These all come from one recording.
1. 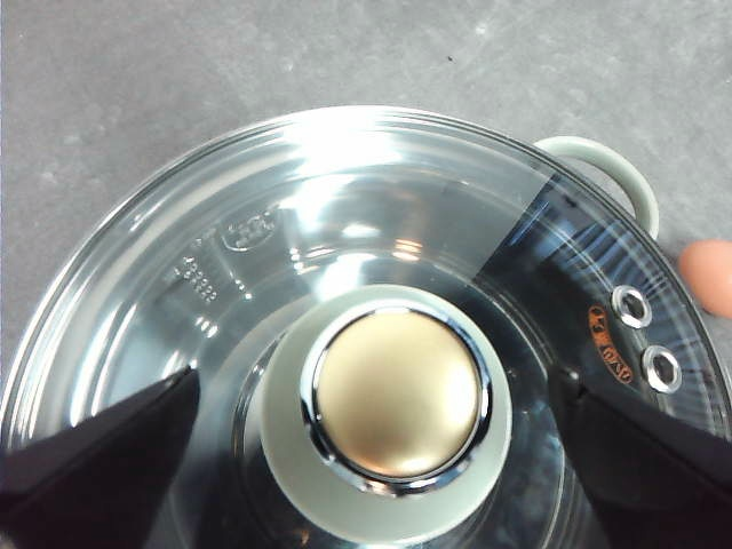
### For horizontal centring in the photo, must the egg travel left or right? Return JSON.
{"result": "left"}

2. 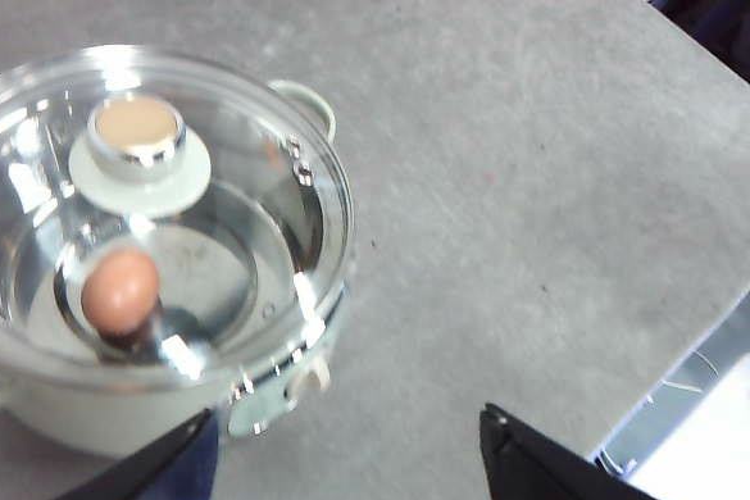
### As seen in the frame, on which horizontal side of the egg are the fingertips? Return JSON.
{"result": "right"}

